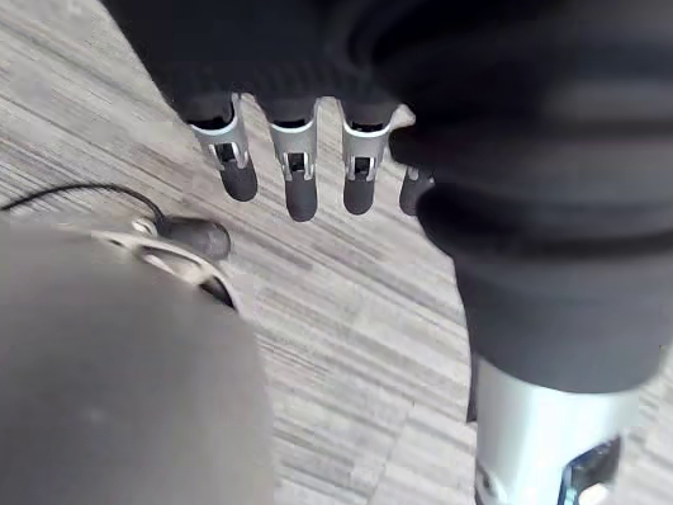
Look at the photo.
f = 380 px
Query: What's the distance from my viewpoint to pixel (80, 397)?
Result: 86 mm
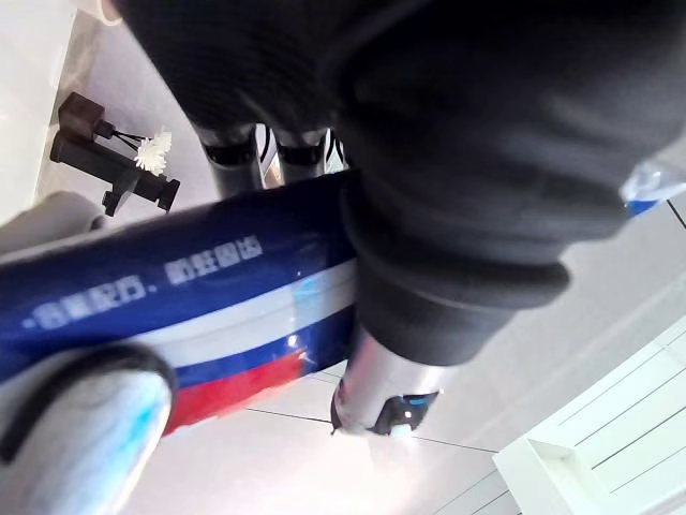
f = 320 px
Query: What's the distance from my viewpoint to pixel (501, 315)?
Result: 63 mm
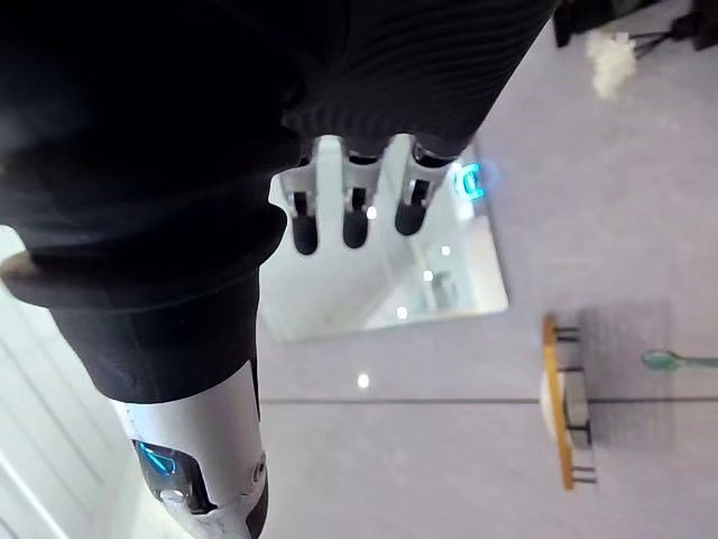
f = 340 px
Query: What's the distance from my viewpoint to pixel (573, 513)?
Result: 737 mm
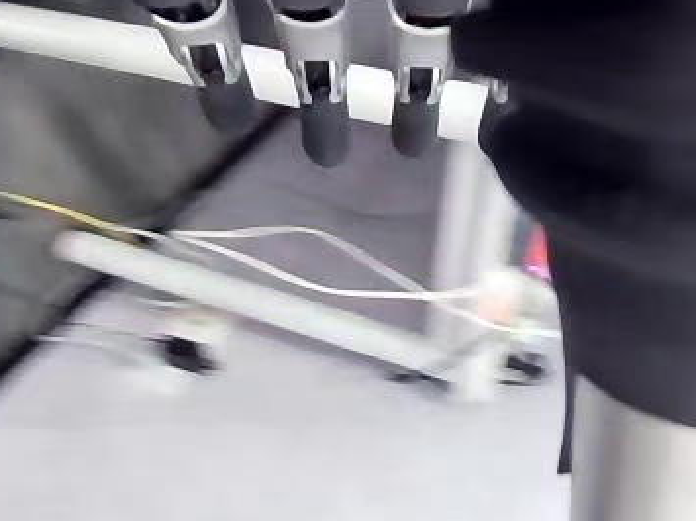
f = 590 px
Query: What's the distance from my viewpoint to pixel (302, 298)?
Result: 875 mm
